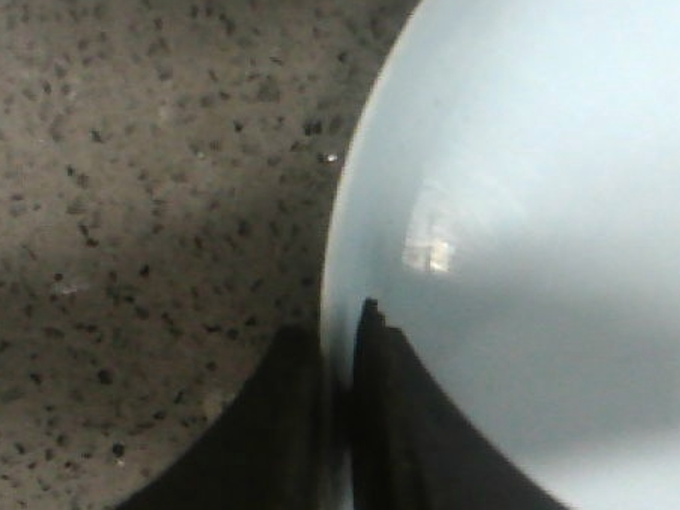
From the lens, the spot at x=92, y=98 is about 0.119 m away.
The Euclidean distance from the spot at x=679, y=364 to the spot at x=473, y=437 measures 0.065 m.
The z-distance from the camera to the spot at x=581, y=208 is 0.129 m.
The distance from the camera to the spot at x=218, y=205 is 0.123 m.
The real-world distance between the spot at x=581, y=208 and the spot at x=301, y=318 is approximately 0.053 m.
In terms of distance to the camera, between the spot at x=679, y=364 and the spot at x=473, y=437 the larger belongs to the spot at x=679, y=364.
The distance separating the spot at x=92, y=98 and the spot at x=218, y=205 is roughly 0.027 m.
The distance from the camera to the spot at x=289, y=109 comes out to 0.121 m.
